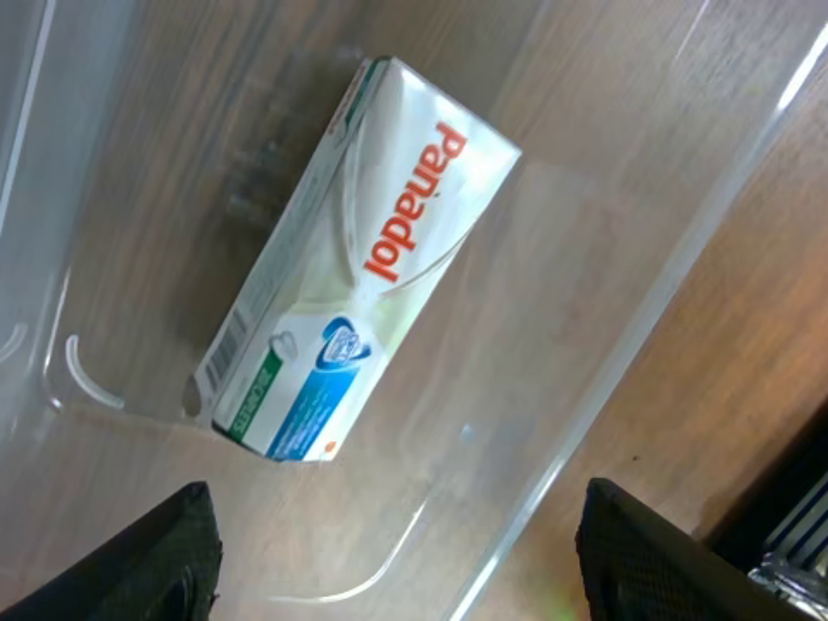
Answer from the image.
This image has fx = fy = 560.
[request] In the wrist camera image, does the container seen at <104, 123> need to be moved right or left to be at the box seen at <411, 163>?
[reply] right
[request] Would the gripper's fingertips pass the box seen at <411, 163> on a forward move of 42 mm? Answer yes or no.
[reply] no
